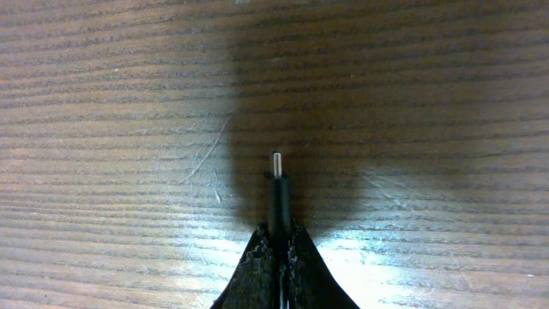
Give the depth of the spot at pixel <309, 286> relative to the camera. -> 6.1 centimetres
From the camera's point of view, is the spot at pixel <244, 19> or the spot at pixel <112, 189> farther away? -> The spot at pixel <112, 189>
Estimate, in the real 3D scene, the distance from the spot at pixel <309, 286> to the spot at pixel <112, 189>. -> 8.0 centimetres
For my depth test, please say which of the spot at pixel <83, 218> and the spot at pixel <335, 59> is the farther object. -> The spot at pixel <83, 218>
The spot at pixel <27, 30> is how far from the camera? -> 8.6 centimetres
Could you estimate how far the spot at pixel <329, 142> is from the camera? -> 8.3 centimetres
